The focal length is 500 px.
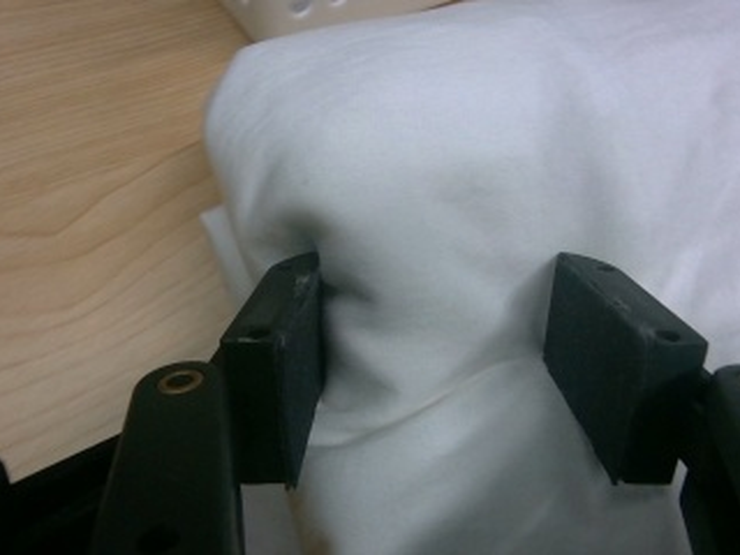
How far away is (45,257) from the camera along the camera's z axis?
0.145 metres

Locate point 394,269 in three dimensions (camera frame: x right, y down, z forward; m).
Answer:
(0.005, -0.002, 0.096)

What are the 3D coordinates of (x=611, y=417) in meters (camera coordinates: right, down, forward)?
(0.039, 0.023, 0.080)

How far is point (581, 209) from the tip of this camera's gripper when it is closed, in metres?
0.041

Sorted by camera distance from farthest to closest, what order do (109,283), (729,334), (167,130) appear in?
(167,130)
(109,283)
(729,334)

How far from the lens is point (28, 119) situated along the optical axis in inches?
6.55

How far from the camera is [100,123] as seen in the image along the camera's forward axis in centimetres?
16.8

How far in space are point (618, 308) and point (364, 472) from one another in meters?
0.053

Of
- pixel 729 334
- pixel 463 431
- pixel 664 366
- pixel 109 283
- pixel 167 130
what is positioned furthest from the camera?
pixel 167 130

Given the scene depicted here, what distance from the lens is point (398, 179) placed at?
9.5 centimetres

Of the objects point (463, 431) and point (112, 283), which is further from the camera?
point (112, 283)

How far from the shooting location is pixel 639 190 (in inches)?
4.84

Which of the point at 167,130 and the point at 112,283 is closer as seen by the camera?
the point at 112,283

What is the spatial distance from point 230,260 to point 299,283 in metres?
0.056

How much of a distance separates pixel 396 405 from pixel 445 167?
4.7 cm

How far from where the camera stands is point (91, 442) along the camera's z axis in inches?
4.88

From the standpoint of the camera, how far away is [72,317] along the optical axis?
13.8 cm

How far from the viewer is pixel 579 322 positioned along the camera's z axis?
92mm

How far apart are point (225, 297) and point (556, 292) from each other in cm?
9.0

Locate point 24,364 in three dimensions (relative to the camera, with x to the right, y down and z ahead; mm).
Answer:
(-88, 22, 131)

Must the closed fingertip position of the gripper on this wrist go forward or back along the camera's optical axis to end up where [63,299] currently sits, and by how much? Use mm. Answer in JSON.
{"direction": "forward", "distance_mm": 27}

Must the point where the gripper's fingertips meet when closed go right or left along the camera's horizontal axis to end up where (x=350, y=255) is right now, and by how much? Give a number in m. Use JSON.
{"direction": "left", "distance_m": 0.019}

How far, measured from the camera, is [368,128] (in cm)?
9.7

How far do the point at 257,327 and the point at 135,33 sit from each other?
0.539 ft

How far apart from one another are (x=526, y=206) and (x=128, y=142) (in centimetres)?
13.0

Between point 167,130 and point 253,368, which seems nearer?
point 253,368

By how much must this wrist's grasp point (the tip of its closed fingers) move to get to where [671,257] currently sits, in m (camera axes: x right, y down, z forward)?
(0.064, -0.013, 0.014)
